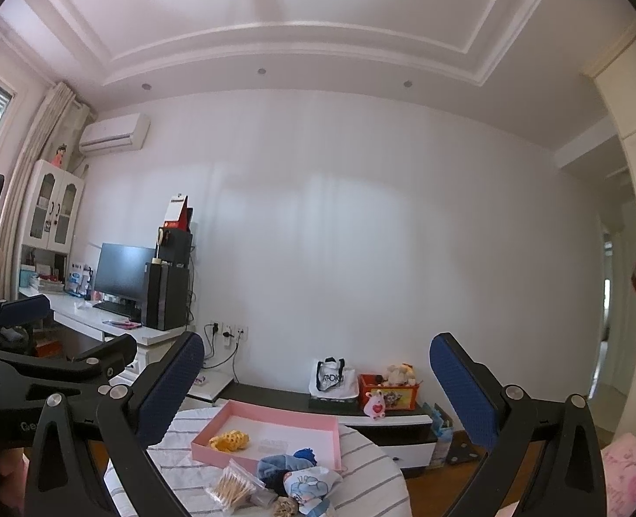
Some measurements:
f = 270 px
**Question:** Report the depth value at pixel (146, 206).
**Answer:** 6.2 feet

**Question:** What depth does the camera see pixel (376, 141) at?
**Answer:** 6.3 feet

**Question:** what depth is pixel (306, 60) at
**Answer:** 5.3 feet

